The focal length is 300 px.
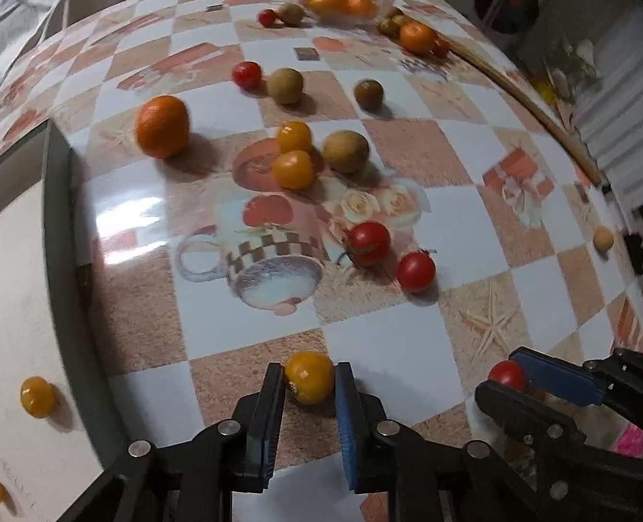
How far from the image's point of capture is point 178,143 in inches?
5.72

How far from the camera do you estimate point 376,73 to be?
0.216 m

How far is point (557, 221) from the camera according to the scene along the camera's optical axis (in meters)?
0.196

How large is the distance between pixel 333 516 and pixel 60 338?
152 millimetres

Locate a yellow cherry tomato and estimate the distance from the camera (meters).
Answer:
(310,382), 0.107 meters

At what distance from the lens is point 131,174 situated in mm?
152

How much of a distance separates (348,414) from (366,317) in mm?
65

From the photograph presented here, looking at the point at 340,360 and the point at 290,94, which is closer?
the point at 340,360

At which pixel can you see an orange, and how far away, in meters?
(162, 126), 0.131 meters

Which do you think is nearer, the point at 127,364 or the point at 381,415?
the point at 381,415

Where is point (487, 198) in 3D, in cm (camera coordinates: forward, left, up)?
(18.5, -11.9, 4.8)

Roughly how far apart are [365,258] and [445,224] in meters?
0.068

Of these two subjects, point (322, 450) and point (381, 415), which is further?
point (322, 450)

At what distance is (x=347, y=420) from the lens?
0.264 ft

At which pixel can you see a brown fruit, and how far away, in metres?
[345, 150], 0.151 metres

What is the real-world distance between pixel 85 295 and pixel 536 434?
0.226 m

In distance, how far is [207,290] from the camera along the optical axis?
0.446 ft

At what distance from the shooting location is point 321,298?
0.469ft

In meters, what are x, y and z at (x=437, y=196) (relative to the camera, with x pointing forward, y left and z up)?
(0.176, -0.074, 0.043)

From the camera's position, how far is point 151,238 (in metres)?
0.140
